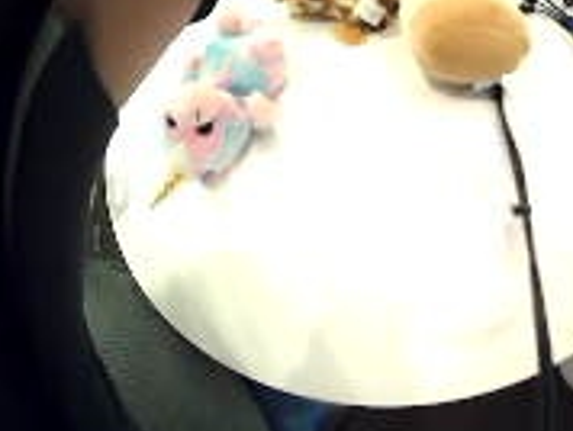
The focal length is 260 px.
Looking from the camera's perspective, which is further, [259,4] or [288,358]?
[259,4]

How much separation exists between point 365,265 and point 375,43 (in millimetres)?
214

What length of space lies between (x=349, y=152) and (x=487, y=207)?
0.12 meters

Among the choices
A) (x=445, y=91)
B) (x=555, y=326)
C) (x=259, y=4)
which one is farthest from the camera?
(x=259, y=4)

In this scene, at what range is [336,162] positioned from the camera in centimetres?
21.0

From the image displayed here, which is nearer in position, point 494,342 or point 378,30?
point 494,342

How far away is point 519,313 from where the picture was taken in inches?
5.26

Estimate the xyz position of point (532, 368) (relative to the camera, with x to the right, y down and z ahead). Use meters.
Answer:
(0.161, 0.132, 0.118)

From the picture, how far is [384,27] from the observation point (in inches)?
8.65

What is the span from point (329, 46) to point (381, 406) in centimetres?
33.1

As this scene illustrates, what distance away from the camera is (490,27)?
10.8 cm

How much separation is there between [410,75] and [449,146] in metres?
0.08

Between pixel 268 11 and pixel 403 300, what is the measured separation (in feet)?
1.22

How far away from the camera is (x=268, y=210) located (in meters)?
0.22

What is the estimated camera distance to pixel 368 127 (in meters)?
0.21

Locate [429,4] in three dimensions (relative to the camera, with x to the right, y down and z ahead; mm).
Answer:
(82, -150, 125)

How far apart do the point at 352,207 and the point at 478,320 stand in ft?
0.42

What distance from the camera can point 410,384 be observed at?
15.6 cm

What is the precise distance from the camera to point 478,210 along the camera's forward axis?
16.2cm

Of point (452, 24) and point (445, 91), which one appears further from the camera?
point (445, 91)

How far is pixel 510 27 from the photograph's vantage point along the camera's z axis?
4.09 inches

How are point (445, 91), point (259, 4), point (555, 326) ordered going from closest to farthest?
point (555, 326), point (445, 91), point (259, 4)

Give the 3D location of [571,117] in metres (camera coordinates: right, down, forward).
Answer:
(0.269, -0.096, 0.134)
